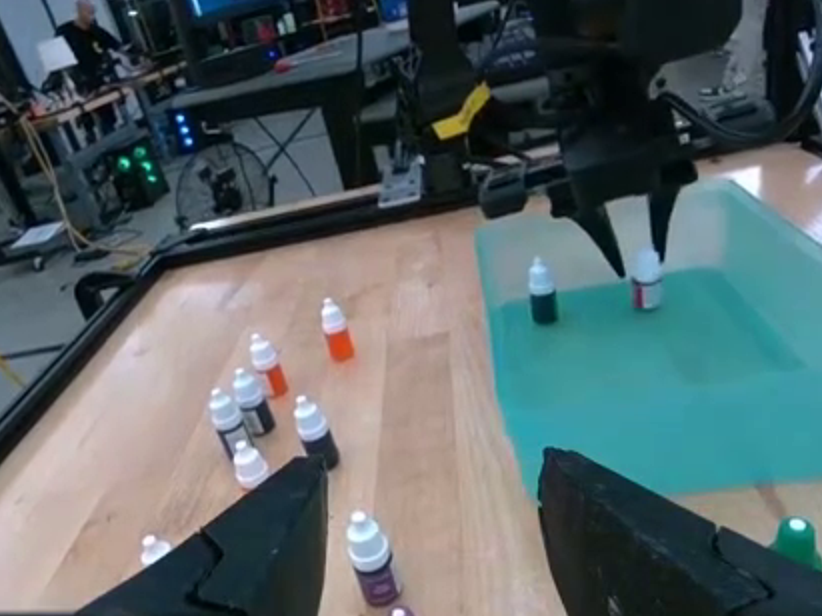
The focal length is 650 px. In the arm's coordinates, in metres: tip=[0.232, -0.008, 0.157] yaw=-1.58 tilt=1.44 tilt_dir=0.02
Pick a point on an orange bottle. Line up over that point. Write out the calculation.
Orange bottle: at (333, 317)
Going straight down, the gripper lands: below the image
Offset right in the image ≈ -0.068 m
Offset up in the image ≈ 0.367 m
Image right, in the arm's axes = (cos(yaw), sin(yaw)) = (cos(-1.58), sin(-1.58)) = (-0.009, -1.000)
Image up, in the arm's axes = (-sin(yaw), cos(yaw)) = (1.000, -0.009)
Move = offset right × image right + offset up × image up = -0.068 × (-0.009, -1.000) + 0.367 × (1.000, -0.009) = (0.368, 0.065) m
Goal = tip + move = (0.232, -0.008) + (0.368, 0.065) = (0.600, 0.057) m
Distance to move = √(0.368² + 0.065²) = 0.374 m
Lined up before moving (within 0.02 m)? 0.374 ≥ 0.02, so no
